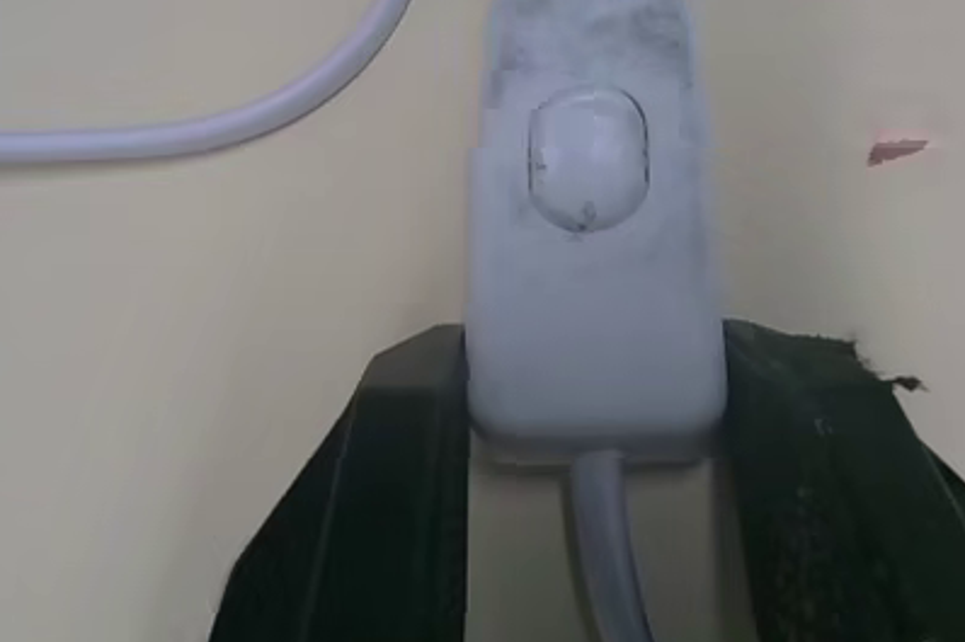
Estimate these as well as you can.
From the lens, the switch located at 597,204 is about 100 mm away.
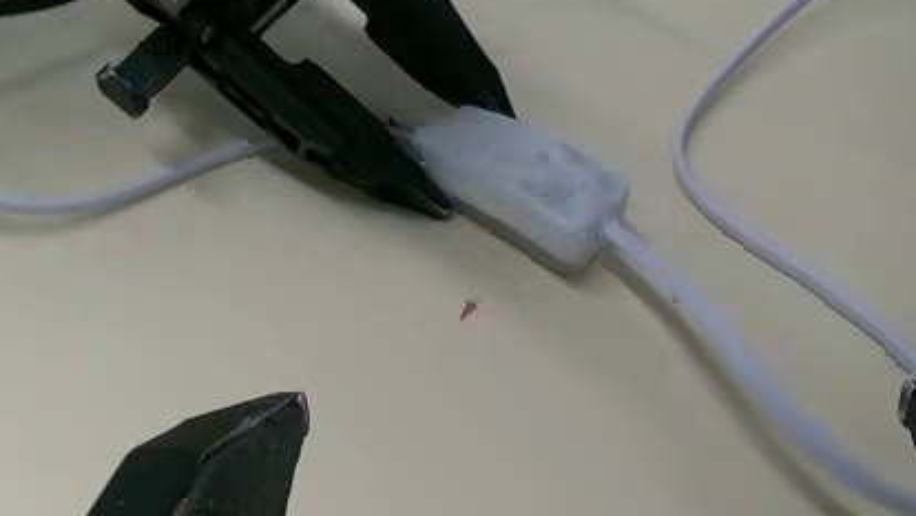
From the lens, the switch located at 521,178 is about 217 mm away.
